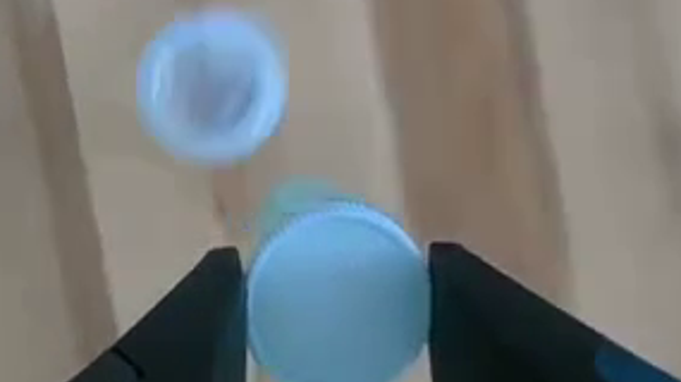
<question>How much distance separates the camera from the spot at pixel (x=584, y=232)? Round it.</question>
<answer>~23 centimeters.</answer>
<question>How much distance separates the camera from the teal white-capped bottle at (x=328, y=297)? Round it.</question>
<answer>~11 centimeters.</answer>
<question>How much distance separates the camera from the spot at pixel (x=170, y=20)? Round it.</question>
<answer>~21 centimeters.</answer>
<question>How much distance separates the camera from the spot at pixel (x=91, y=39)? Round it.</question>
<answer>~21 centimeters.</answer>
